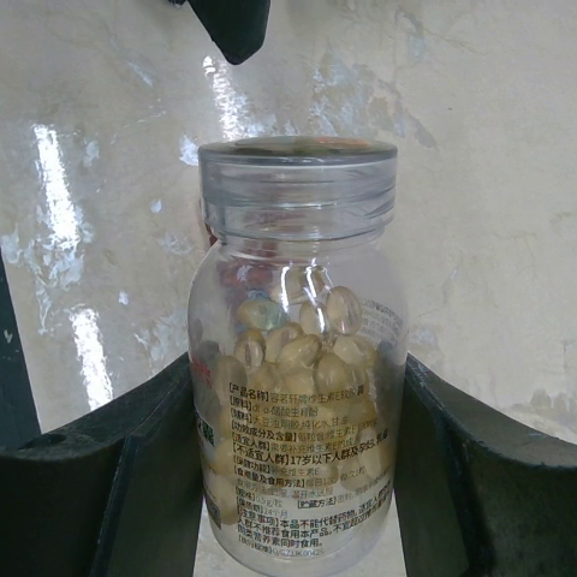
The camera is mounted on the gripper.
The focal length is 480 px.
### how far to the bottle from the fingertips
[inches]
3 inches.

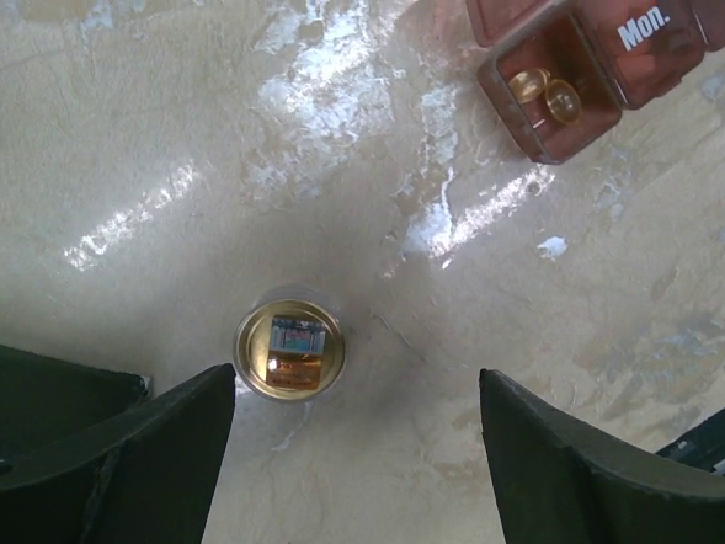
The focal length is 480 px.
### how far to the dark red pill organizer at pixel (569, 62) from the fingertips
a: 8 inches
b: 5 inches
b

